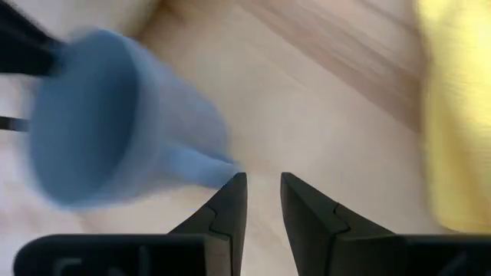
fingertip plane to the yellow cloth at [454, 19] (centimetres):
3.6
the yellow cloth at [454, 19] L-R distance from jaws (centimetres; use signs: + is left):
-9.1
